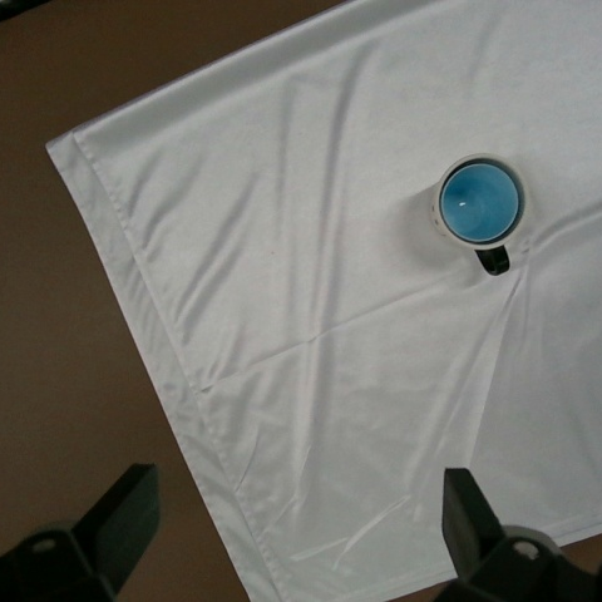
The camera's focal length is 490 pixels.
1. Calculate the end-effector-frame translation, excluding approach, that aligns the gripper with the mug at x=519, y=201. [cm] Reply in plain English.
I'd say 19.6 cm right and 13.9 cm up.
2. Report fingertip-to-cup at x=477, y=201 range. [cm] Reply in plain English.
The gap is 40.1 cm.
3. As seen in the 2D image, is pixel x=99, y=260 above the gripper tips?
Yes.
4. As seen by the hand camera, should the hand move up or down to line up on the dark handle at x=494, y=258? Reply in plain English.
The answer is up.
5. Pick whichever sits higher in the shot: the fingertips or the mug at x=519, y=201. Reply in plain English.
In the shot, the mug at x=519, y=201 appears higher than the fingertips.
